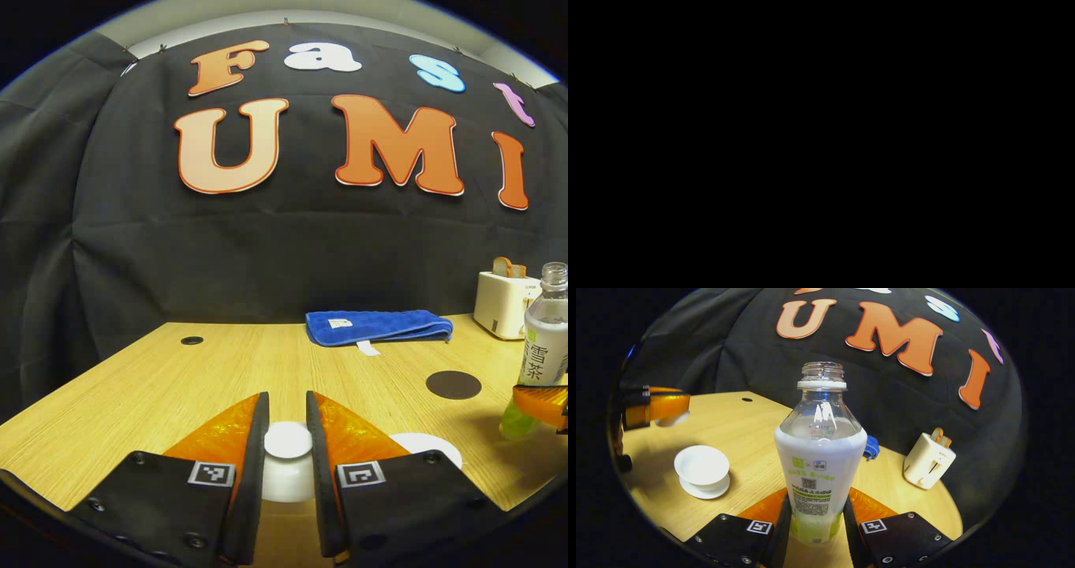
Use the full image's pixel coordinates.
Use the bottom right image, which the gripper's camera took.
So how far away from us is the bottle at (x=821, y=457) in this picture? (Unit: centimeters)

Estimated at 7.0 cm.

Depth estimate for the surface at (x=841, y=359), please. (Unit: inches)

18.1 in or so.

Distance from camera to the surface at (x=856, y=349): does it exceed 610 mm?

no

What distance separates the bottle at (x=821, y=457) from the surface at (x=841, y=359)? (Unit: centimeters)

Close to 49.7 cm.

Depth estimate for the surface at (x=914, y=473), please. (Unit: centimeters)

It's 37.9 cm away.

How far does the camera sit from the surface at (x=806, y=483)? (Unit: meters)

Approximately 0.079 m.

